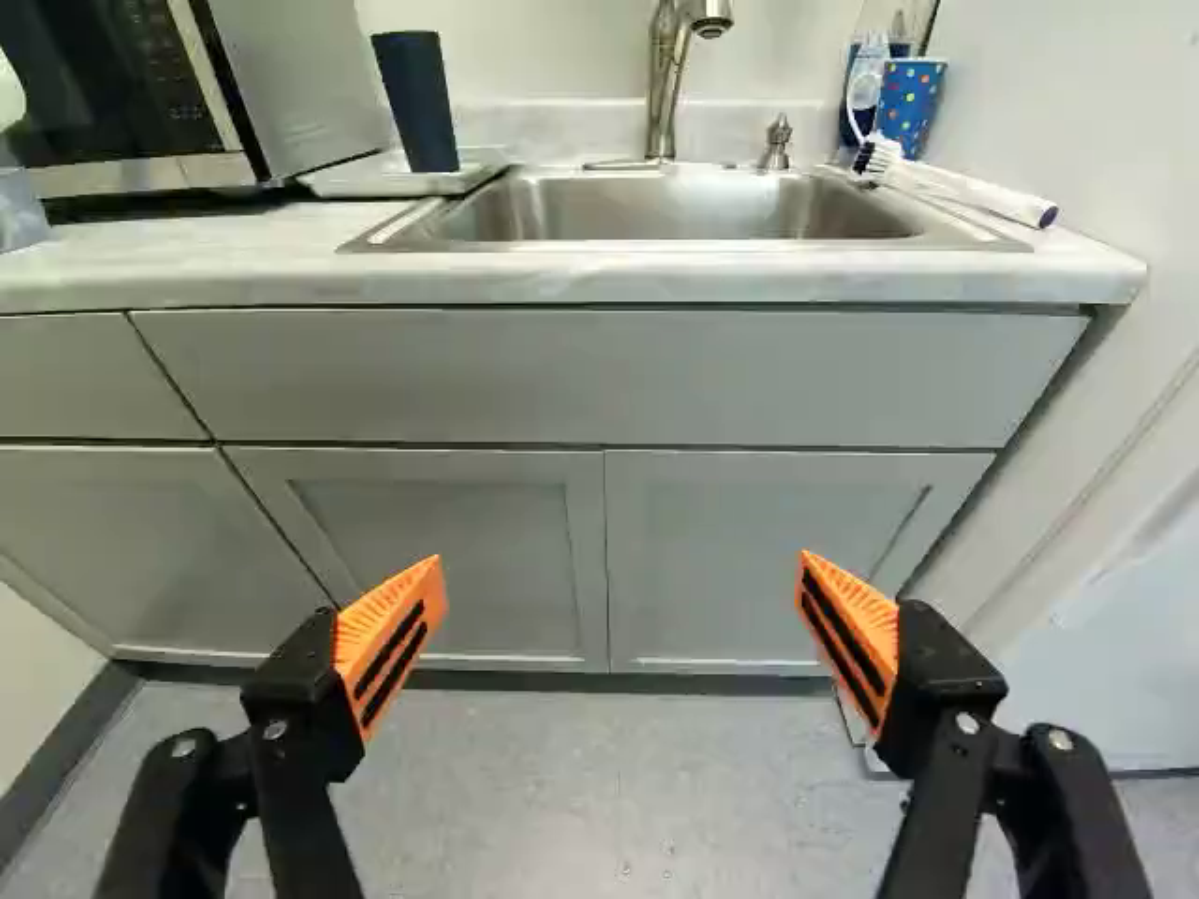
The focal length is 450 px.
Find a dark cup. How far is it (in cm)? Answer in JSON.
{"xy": [409, 60], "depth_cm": 54.1}
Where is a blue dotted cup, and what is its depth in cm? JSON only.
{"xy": [913, 83], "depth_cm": 61.4}
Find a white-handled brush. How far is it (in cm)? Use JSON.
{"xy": [881, 163], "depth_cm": 57.8}
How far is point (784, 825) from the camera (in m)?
0.75
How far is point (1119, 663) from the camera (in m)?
0.53
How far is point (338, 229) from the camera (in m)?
0.46
